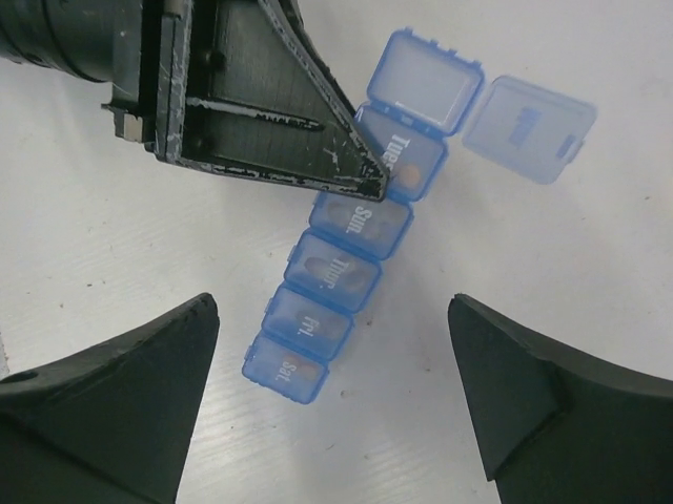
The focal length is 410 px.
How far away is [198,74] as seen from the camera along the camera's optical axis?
142 millimetres

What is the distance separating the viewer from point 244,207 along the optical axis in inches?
10.08

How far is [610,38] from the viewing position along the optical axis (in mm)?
269

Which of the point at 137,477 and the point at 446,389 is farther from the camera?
the point at 446,389

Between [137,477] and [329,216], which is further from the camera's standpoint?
[329,216]

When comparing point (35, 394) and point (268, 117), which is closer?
point (35, 394)

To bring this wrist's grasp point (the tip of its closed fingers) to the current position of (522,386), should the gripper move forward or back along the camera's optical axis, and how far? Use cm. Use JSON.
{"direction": "back", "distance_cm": 5.6}

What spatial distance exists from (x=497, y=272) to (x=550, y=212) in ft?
0.166

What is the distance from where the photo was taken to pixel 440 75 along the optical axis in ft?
0.493

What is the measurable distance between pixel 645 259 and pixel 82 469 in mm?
287

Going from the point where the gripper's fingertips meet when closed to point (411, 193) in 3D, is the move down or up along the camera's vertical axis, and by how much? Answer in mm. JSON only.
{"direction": "up", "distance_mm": 42}

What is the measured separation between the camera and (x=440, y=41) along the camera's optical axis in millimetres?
272

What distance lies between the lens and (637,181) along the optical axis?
251 mm

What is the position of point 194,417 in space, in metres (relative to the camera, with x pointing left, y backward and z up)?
(0.045, -0.127, -0.051)

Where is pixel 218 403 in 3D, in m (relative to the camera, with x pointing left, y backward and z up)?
(0.069, -0.235, -0.086)

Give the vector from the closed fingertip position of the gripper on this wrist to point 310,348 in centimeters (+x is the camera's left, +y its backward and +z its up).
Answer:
(1.1, -4.1, -2.6)

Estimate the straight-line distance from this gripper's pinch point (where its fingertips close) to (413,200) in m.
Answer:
0.054

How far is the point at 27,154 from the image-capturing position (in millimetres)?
267

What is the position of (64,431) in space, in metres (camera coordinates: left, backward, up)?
(0.045, -0.066, -0.029)

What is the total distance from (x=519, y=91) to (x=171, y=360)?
0.471 feet

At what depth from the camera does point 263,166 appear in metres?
0.158

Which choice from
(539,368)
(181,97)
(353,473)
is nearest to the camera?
(539,368)

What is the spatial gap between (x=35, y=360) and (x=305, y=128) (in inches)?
8.72

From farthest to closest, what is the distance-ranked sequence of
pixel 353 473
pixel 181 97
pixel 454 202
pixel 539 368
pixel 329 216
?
pixel 454 202
pixel 353 473
pixel 329 216
pixel 181 97
pixel 539 368

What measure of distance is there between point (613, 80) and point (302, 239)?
0.782 ft

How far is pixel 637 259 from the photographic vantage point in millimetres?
242

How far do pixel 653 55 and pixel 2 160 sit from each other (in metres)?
0.433
